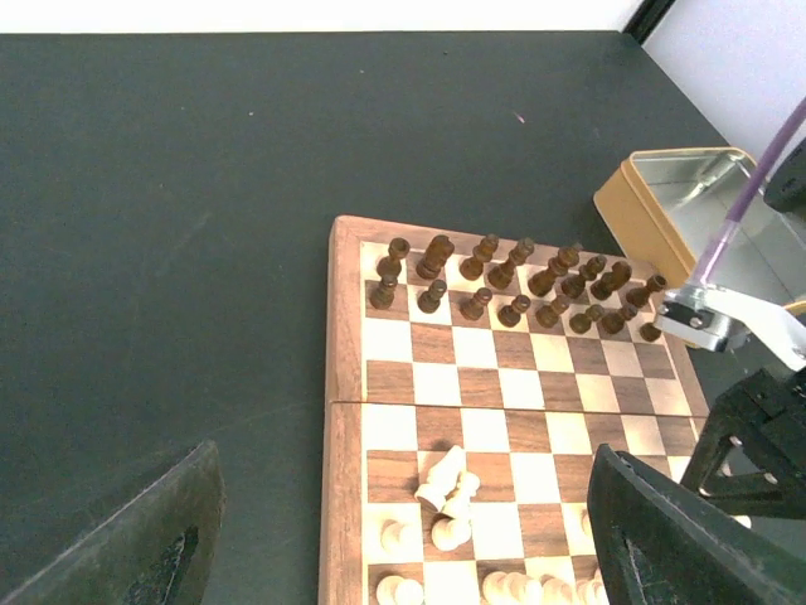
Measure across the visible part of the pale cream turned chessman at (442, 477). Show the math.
Actual span ≈ 3.7 cm
Endpoints: (427, 503), (460, 448)
Span in the image = sqrt((460 - 427)^2 + (503 - 448)^2) = 64 px
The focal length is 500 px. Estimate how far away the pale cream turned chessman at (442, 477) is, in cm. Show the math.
Depth = focal length * actual span / span in the image = 500 * 3.7 / 64 = 28.9 cm
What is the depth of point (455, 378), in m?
0.32
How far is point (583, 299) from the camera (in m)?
0.39
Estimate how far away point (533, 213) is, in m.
0.46
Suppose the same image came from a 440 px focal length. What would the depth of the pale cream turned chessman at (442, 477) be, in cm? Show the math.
Depth = focal length * actual span / span in the image = 440 * 3.7 / 64 = 25.4 cm
